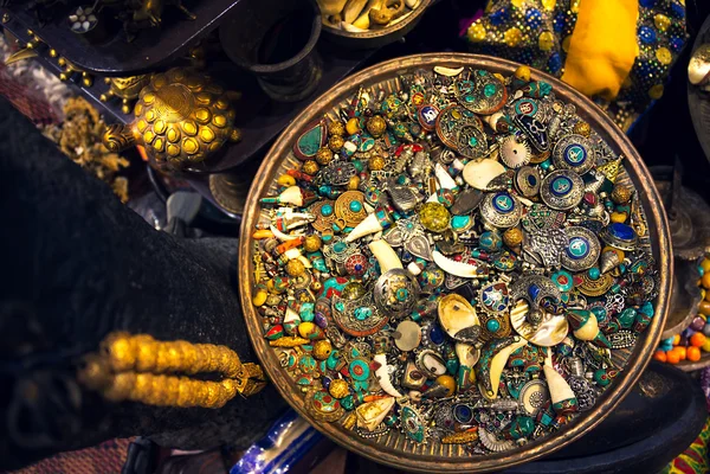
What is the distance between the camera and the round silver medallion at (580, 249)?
The round silver medallion at (580, 249) appears at a camera distance of 34.0 in.
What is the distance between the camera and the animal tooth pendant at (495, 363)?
The animal tooth pendant at (495, 363) appears at a camera distance of 33.5 in.
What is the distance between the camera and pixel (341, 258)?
Pixel (341, 258) appears at a camera distance of 34.9 in.
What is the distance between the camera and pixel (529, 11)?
Pixel (529, 11) appears at a camera distance of 40.9 in.
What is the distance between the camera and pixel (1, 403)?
Pixel (1, 403) appears at a camera distance of 21.6 in.
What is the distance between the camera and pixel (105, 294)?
Pixel (105, 294) appears at a camera distance of 24.6 in.
